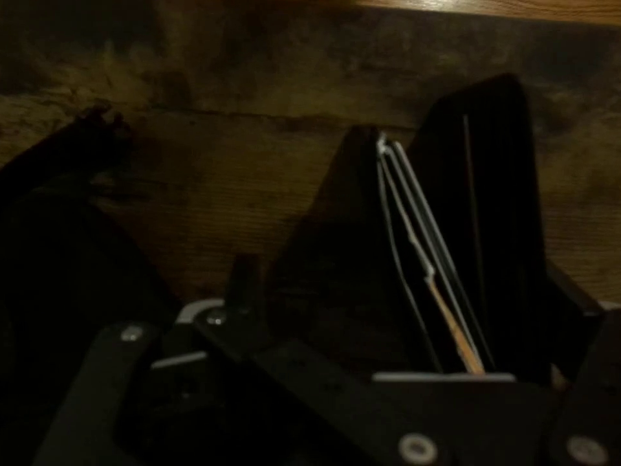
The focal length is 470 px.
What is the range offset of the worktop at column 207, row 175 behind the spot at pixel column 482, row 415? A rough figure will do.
137 mm
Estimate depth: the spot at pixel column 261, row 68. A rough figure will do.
213 mm
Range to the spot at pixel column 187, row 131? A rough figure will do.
220 mm
